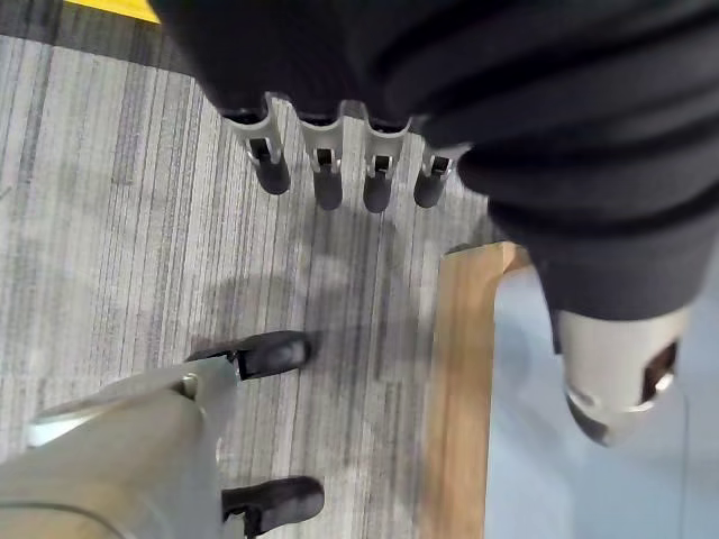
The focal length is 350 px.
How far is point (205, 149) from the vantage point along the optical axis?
55.0 cm

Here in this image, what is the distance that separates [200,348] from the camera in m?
0.541

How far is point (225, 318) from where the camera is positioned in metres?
0.548

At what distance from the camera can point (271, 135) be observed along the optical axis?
12.8cm

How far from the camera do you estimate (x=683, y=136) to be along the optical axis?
1.79 inches

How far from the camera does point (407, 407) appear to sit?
0.598m

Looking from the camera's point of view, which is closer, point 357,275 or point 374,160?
point 374,160

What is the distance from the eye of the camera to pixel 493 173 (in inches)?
2.52

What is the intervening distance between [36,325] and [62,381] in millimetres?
88

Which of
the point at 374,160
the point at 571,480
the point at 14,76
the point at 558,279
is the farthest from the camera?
the point at 14,76

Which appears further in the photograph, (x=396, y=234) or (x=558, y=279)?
(x=396, y=234)

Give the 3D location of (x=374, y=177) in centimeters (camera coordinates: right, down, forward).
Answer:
(0.4, -5.5, 17.2)

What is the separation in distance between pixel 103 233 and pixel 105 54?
27.2 cm

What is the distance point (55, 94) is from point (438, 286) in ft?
2.149

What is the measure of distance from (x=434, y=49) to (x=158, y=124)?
24.64 inches

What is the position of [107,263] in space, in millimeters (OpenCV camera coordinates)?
(-384, -40, 521)

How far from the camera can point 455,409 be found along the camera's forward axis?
60.3 centimetres

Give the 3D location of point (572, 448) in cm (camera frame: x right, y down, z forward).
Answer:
(20.5, 15.8, 35.1)

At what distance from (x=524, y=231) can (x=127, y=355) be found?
0.605 meters

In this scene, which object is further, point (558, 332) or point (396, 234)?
point (396, 234)

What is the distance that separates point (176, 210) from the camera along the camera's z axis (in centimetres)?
54.0

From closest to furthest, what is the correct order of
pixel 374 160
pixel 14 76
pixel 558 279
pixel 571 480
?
1. pixel 558 279
2. pixel 374 160
3. pixel 571 480
4. pixel 14 76

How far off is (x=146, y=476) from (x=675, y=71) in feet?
0.711
